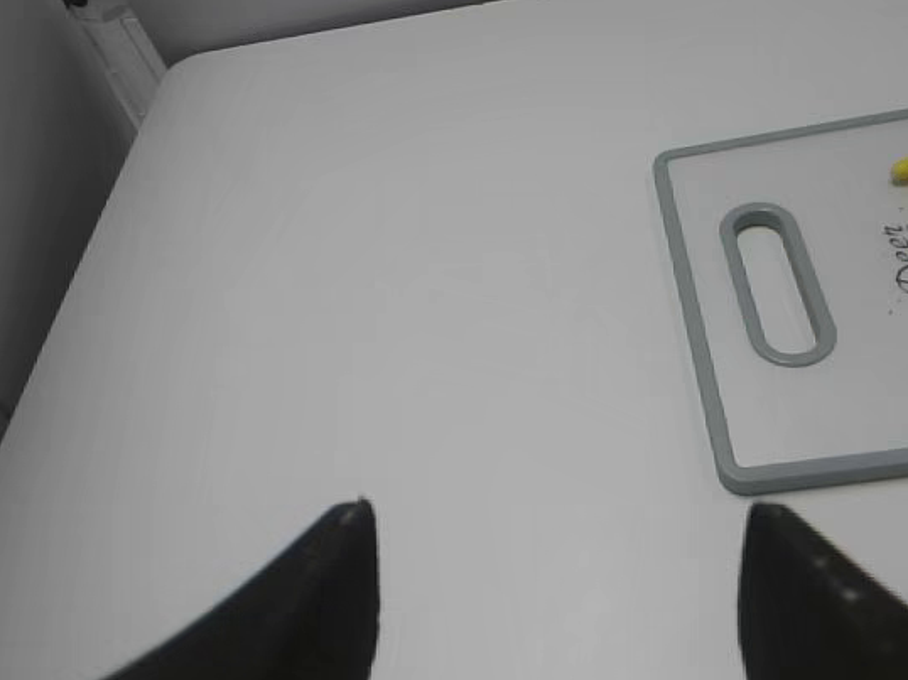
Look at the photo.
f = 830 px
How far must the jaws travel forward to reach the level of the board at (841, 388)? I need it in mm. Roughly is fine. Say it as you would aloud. Two hundred forty-seven millimetres.
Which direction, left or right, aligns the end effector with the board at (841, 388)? Right.
